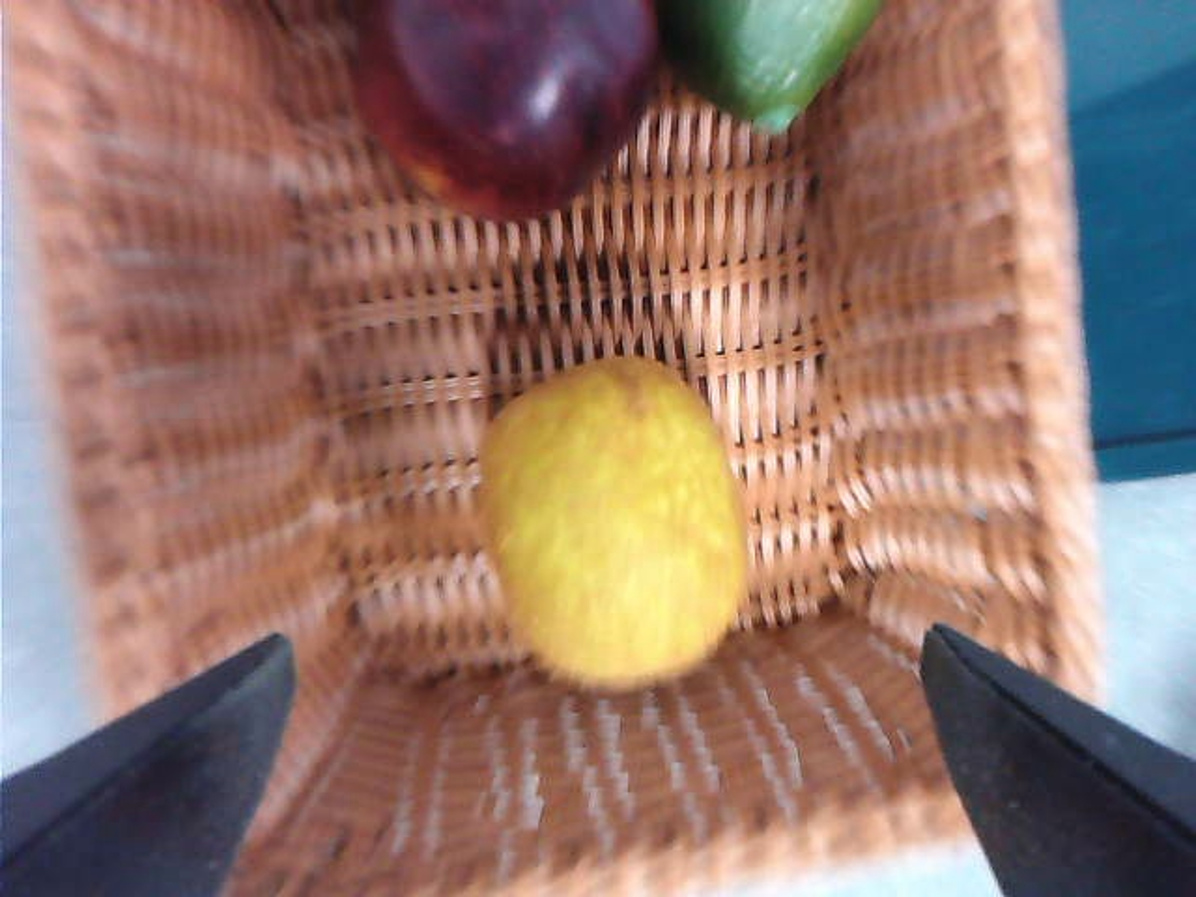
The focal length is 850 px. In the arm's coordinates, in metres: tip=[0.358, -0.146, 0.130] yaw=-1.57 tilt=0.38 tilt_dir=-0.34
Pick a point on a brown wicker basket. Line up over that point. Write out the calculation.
Brown wicker basket: pixel (288, 341)
Spot straight below the gripper: (585, 592)
Error right in the picture ≈ -0.067 m
Error up in the picture ≈ 0.056 m
Picture right, in the arm's axes = (cos(yaw), sin(yaw)) = (cos(-1.57), sin(-1.57)) = (0.001, -1.000)
Picture up, in the arm's axes = (-sin(yaw), cos(yaw)) = (1.000, 0.001)
Move = error right × picture right + error up × picture up = -0.067 × (0.001, -1.000) + 0.056 × (1.000, 0.001) = (0.056, 0.067) m
Target = tip + move = (0.358, -0.146) + (0.056, 0.067) = (0.414, -0.079) m
Length of the move = √(0.056² + 0.067²) = 0.087 m
Lined up before moving (within 0.02 m)? 0.087 ≥ 0.02, so no
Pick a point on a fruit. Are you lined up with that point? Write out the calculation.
Fruit: pixel (612, 512)
Spot straight below the gripper: (585, 592)
Error right in the picture ≈ 0.006 m
Error up in the picture ≈ 0.017 m
Picture right, in the arm's axes = (cos(yaw), sin(yaw)) = (cos(-1.57), sin(-1.57)) = (0.001, -1.000)
Picture up, in the arm's axes = (-sin(yaw), cos(yaw)) = (1.000, 0.001)
Move = error right × picture right + error up × picture up = 0.006 × (0.001, -1.000) + 0.017 × (1.000, 0.001) = (0.017, -0.006) m
Target = tip + move = (0.358, -0.146) + (0.017, -0.006) = (0.375, -0.152) m
Length of the move = √(0.017² + (-0.006)²) = 0.018 m
Lined up (within 0.02 m)? 0.018 < 0.02, so yes
